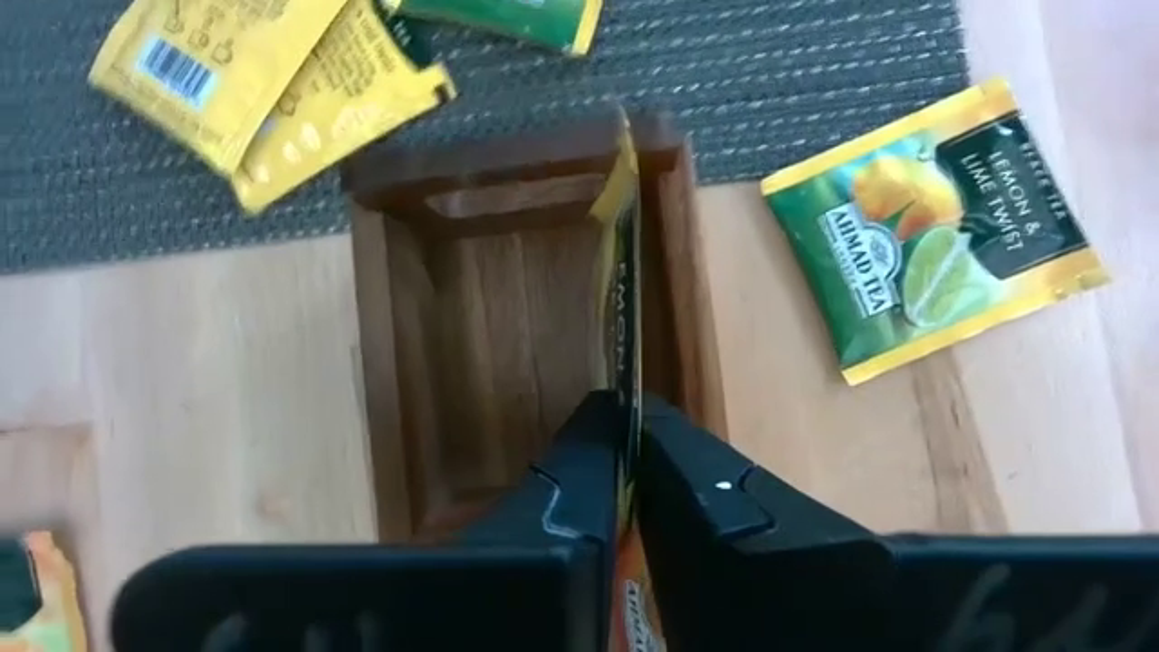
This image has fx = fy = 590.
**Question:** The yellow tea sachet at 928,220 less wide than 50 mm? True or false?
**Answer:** false

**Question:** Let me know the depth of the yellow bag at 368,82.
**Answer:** 180 mm

